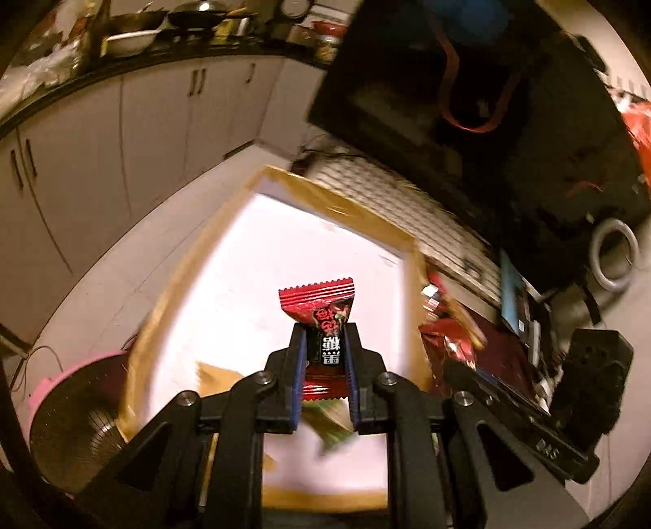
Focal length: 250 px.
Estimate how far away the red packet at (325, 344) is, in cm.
12.0
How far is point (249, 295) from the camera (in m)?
0.224
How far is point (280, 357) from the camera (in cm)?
9.2
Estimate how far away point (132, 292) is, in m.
0.785
